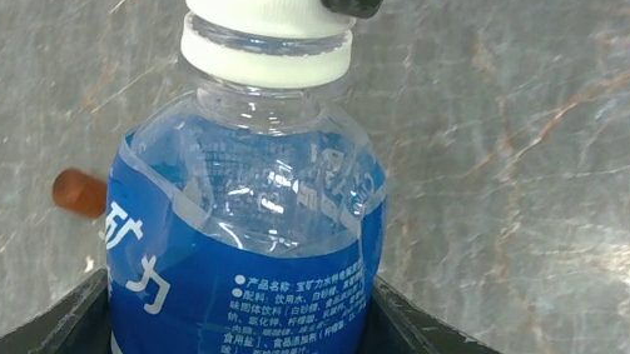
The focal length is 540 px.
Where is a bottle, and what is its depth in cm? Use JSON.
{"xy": [246, 214], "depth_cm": 9.7}
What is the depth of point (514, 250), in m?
0.27
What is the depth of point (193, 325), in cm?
10.3
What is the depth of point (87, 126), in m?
0.42
